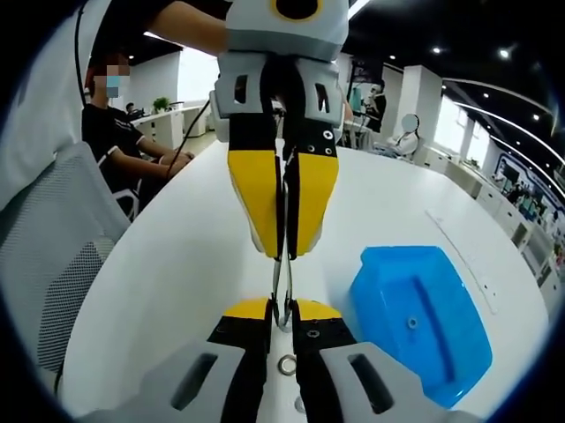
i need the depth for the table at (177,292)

Maybe 15.0 cm.

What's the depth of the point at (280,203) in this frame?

It's roughly 7.9 cm from the lens.

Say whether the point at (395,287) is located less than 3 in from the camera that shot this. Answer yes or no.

No

